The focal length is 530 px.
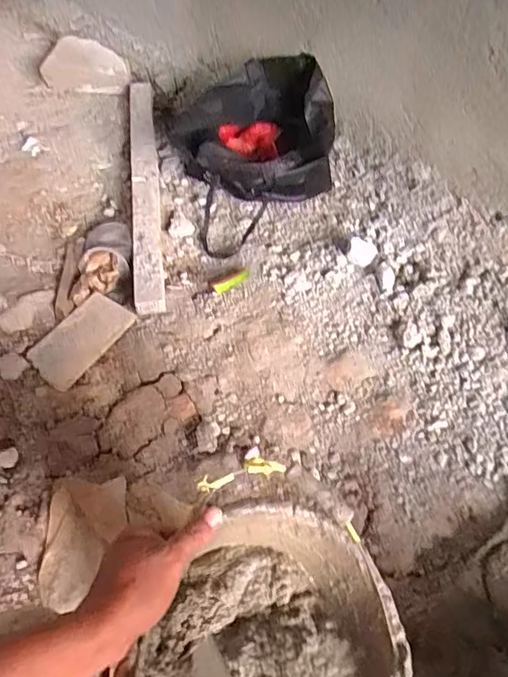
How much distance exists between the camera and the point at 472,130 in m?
1.026

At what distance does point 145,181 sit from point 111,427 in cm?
55.7

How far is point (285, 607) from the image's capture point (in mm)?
541

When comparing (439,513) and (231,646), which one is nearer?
(231,646)

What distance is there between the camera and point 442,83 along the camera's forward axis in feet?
3.409

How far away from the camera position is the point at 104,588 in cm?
41.4

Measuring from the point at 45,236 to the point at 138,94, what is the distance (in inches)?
17.53

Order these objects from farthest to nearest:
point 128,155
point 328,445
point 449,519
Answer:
point 128,155 → point 328,445 → point 449,519

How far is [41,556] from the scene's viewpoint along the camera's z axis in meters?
0.696

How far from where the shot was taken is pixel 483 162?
1.030 metres

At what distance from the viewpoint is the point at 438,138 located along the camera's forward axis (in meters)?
1.077

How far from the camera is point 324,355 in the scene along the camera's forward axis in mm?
922

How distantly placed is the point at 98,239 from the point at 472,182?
2.447 feet

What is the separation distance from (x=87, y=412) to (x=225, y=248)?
0.445 m

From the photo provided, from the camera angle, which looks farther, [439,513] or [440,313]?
[440,313]

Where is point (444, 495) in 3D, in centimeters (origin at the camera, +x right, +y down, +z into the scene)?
(27.8, 23.0, 77.7)

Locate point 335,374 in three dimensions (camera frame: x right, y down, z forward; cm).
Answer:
(13.7, 6.1, 90.0)

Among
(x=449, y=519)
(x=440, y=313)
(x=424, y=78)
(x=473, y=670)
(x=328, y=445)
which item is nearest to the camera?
(x=473, y=670)

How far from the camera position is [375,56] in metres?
1.126

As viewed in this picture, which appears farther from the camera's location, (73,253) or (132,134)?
(132,134)

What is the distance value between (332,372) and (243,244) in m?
0.341

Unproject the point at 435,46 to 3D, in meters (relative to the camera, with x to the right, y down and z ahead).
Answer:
(0.347, -0.560, 1.022)

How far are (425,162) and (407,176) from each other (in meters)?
0.043
